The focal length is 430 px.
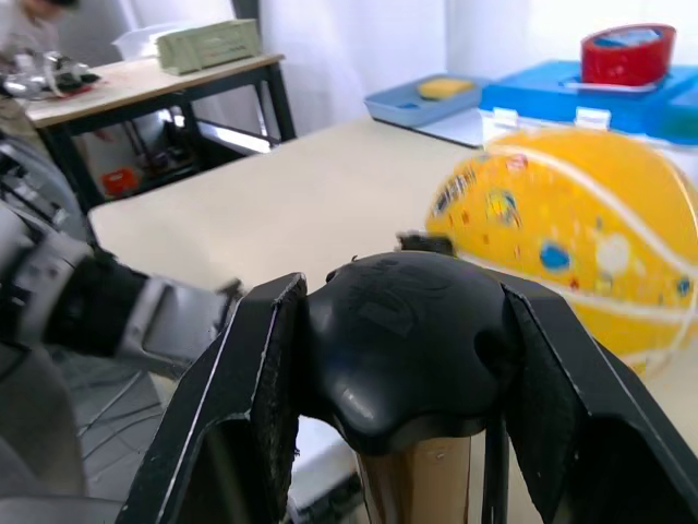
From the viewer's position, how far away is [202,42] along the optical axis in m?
1.387

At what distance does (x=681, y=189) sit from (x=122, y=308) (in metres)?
0.311

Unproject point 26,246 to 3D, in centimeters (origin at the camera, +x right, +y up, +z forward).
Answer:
(-18.4, 0.6, 23.9)

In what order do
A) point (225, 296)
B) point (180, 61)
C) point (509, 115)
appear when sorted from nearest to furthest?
point (225, 296)
point (509, 115)
point (180, 61)

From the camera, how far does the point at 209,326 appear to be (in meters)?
0.264

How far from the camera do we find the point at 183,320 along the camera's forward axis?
0.862 feet

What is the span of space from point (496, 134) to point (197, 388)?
2.005 feet

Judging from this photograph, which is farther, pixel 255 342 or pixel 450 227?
pixel 450 227

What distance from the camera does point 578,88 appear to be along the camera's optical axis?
530 mm

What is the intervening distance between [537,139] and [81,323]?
282 millimetres

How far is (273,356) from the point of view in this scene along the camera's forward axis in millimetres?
67

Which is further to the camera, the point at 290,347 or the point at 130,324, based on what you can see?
the point at 130,324

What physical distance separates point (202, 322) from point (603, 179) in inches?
9.39

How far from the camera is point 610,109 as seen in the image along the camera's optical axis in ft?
1.557

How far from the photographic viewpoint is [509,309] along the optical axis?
77mm

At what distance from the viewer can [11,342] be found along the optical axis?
0.235 m

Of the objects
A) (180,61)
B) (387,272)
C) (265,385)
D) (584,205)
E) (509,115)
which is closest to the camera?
(265,385)

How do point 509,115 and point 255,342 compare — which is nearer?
point 255,342

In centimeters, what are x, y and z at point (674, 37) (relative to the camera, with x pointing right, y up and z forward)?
(38.2, 25.8, 50.2)

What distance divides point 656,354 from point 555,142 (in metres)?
0.126

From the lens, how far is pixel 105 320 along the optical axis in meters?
0.244

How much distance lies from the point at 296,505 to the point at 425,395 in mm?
135

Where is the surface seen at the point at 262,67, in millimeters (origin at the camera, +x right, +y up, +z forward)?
(-297, 634, 1425)
